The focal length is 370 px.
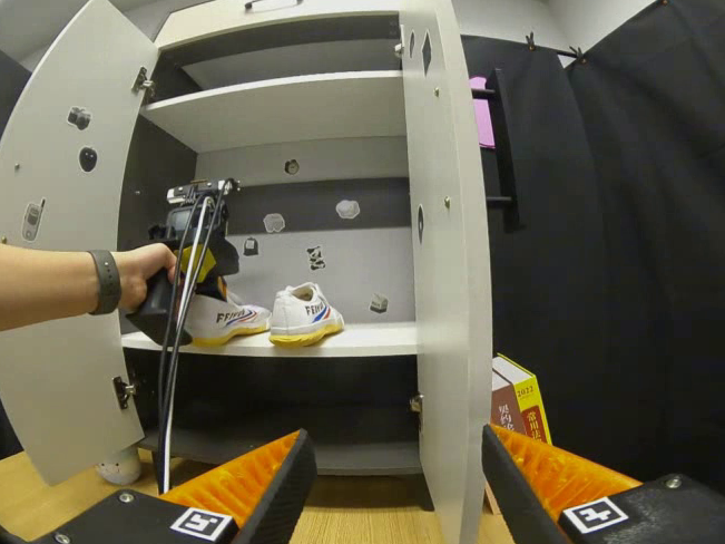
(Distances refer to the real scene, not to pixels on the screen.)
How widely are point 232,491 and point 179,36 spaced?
83.4 cm

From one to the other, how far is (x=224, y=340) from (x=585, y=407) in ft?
3.358

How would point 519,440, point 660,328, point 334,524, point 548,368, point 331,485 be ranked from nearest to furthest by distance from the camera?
point 519,440, point 334,524, point 331,485, point 660,328, point 548,368

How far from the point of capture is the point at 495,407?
48.8cm

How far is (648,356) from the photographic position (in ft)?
2.399

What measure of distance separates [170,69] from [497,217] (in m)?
0.943

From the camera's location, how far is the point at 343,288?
2.542ft

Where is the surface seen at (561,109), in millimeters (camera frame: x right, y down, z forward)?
(672, -632, 956)

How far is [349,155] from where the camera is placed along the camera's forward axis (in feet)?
2.547

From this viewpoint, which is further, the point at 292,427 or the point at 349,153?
the point at 349,153

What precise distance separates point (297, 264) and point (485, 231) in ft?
2.044

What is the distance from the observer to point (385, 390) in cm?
70.1

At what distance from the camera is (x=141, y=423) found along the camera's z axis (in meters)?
0.501

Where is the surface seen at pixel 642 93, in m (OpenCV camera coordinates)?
(0.831, -0.617, 0.685)

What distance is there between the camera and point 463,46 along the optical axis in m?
0.981

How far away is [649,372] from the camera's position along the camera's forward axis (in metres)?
0.721

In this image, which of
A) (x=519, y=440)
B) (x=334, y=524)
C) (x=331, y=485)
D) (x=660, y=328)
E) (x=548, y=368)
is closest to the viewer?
(x=519, y=440)

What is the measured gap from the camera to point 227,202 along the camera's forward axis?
0.775 m

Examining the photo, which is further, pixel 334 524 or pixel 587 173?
pixel 587 173

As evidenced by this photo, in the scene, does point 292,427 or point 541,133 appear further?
point 541,133

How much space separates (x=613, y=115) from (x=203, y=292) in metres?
1.250

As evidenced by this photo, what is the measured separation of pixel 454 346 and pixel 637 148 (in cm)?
102.7

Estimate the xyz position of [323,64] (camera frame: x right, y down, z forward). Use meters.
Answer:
(-0.101, -0.546, 0.693)
